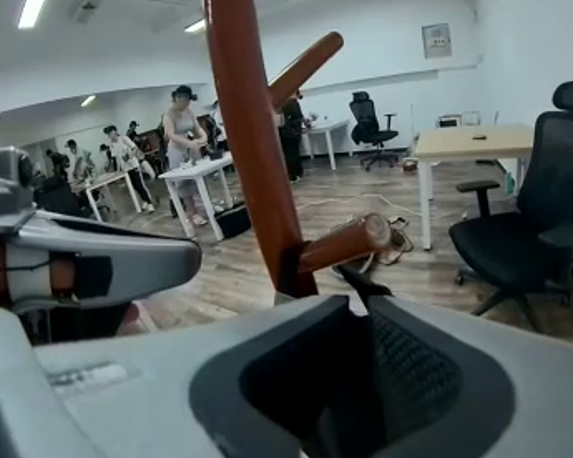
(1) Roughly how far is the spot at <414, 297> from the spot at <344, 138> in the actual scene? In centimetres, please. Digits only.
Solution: 407
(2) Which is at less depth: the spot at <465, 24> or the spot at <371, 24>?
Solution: spot at <465, 24>
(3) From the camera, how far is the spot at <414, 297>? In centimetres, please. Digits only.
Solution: 137
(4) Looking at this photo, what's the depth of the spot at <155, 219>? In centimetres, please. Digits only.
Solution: 401
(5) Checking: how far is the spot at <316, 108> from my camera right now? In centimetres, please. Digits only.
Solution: 463
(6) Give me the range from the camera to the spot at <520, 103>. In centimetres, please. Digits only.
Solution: 146
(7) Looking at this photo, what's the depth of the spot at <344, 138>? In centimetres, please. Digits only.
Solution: 473
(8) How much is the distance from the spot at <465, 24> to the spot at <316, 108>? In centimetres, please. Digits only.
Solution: 324
